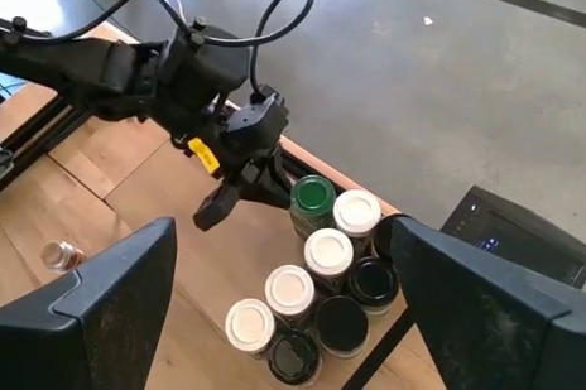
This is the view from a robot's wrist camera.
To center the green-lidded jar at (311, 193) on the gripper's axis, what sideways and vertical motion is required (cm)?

The alignment correction needed for the green-lidded jar at (311, 193) in the tool frame is 5.3 centimeters right and 11.6 centimeters down.

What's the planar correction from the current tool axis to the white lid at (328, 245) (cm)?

Aligning the claw with the white lid at (328, 245) in the gripper frame takes 6.4 centimeters right and 14.9 centimeters down.

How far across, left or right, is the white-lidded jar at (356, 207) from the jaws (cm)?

Laterally, the white-lidded jar at (356, 207) lies away from the gripper tips by 9.4 centimeters right.

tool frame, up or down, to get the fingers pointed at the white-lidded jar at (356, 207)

In the end effector's frame, pointing straight at the white-lidded jar at (356, 207) requires the gripper to move down.

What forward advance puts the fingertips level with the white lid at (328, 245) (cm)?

Along the tool axis, the white lid at (328, 245) sits beyond the tool tip by 23.5 centimeters.

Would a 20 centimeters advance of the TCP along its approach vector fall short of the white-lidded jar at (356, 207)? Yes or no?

Yes

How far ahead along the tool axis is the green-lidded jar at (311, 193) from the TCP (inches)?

Moving straight along its axis, the tool tip reaches the level of the green-lidded jar at (311, 193) after 11.0 inches.

